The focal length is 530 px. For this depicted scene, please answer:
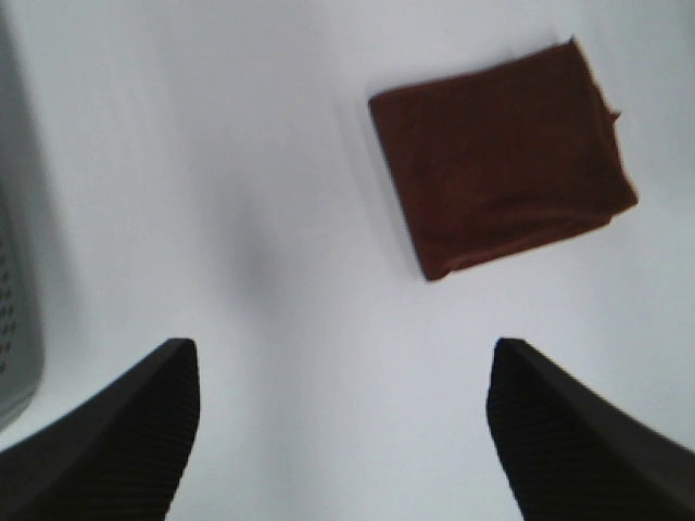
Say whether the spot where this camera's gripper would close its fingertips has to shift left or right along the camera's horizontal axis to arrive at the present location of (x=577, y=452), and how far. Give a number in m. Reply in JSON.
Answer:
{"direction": "right", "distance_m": 0.036}

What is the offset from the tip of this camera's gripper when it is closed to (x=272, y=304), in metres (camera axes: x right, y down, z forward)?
(-0.052, 0.017, 0.261)

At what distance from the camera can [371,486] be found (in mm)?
390

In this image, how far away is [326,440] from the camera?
1.266 ft

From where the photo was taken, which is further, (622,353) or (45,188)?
(622,353)

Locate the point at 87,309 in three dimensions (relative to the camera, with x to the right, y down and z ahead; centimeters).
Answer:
(-17.3, 4.9, 36.3)

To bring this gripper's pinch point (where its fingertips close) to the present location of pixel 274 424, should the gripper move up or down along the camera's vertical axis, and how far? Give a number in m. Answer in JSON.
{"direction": "down", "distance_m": 0.101}

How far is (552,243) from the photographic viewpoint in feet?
1.36

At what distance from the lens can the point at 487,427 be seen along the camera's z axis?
15.91 inches

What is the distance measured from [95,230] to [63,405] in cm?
11.8

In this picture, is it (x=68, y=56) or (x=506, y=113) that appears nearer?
(x=68, y=56)

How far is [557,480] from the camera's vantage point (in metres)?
0.09

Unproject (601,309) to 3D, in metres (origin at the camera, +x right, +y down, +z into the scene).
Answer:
(0.199, 0.057, 0.421)

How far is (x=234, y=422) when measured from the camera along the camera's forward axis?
37.6 cm

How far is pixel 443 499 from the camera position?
39.8 cm

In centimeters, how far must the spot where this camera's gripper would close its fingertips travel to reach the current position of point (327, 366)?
27.4

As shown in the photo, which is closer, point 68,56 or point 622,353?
point 68,56

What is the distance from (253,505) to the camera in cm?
37.7

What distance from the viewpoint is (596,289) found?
421mm

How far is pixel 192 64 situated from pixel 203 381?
0.22 meters

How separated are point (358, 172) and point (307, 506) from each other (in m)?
0.24

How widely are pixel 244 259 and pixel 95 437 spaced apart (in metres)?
0.30

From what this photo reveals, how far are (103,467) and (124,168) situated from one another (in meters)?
0.33

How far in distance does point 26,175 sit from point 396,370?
28.8cm

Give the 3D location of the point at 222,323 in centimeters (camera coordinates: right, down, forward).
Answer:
(-8.7, 6.1, 37.7)
